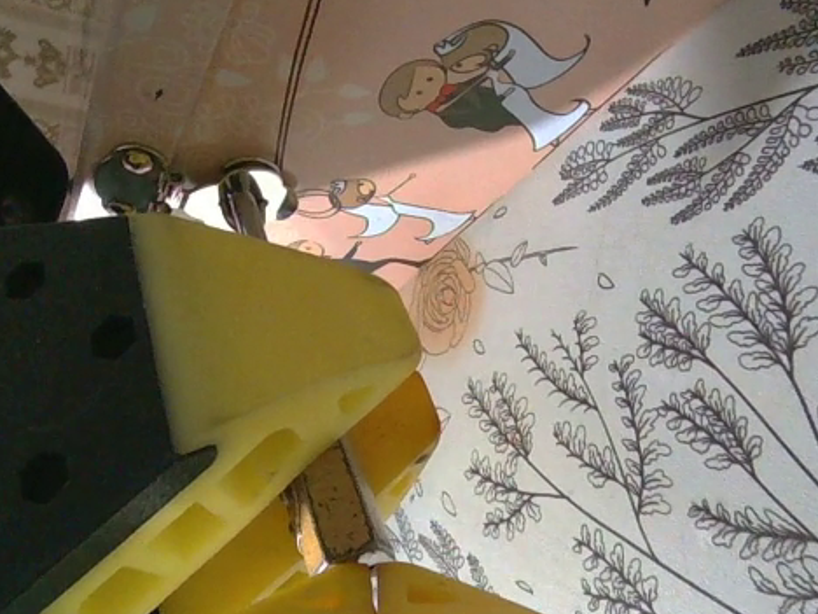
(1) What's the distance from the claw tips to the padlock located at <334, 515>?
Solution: Distance is 13mm.
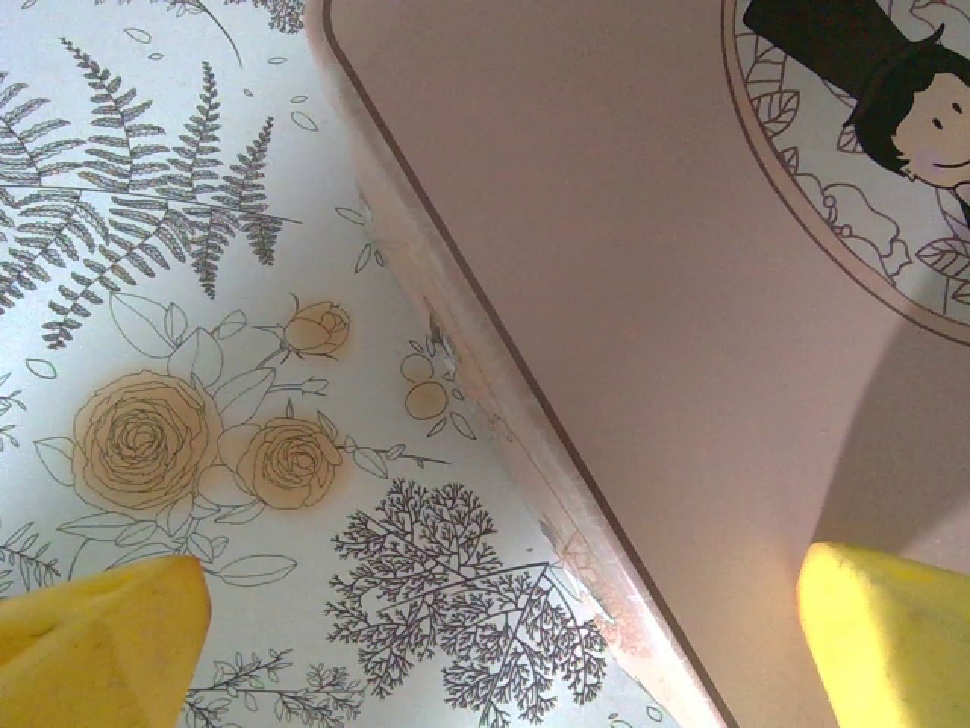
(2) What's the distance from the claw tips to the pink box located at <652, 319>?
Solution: Distance is 49mm.
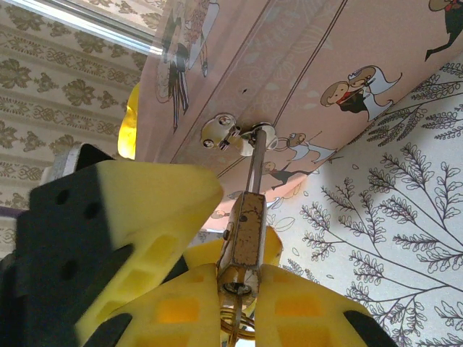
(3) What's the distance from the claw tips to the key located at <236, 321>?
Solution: Distance is 12mm.
